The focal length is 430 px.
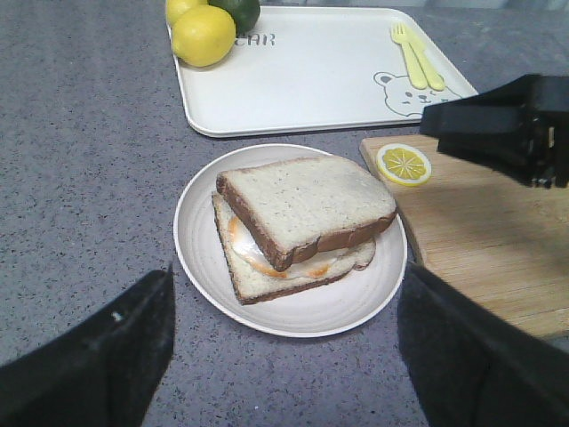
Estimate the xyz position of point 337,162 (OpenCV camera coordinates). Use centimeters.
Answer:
(5.0, -3.0, 41.6)

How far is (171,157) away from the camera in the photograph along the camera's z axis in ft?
1.43

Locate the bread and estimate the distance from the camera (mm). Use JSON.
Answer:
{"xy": [302, 205], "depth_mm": 351}

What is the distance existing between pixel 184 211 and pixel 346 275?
0.484 ft

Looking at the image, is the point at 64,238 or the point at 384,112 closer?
the point at 64,238

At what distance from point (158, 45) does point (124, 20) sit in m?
0.07

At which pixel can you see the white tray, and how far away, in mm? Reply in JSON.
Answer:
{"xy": [312, 81], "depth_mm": 565}

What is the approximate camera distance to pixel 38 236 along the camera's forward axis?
1.169 feet

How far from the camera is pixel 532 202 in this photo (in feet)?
1.49

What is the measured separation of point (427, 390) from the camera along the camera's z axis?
0.09 metres

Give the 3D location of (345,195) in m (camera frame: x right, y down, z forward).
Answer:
(0.052, 0.001, 0.375)

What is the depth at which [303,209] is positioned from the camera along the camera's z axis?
34.7cm

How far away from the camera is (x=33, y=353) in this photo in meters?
0.07

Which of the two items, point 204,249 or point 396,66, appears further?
point 396,66

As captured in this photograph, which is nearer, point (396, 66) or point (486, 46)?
point (396, 66)

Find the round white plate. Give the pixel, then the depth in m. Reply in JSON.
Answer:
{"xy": [199, 241], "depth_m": 0.370}

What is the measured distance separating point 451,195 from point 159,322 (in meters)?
0.40

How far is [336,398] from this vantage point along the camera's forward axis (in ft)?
1.01

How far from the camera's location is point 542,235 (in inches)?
16.86

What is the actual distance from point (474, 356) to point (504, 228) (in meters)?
0.40
